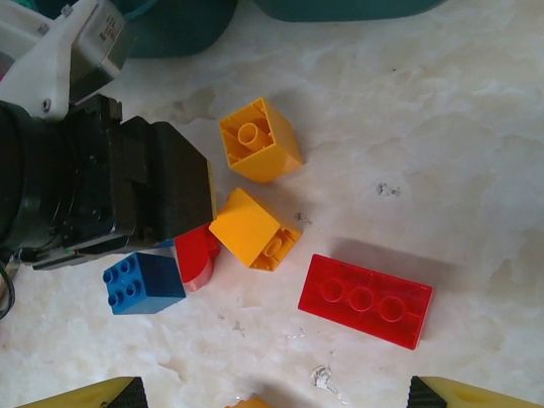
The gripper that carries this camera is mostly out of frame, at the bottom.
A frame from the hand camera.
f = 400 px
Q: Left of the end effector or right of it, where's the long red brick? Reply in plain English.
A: Measured against the claw, the long red brick lies right.
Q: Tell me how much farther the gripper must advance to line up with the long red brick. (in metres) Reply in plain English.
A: The approach depth from the fingertips to the long red brick is about 0.103 m.
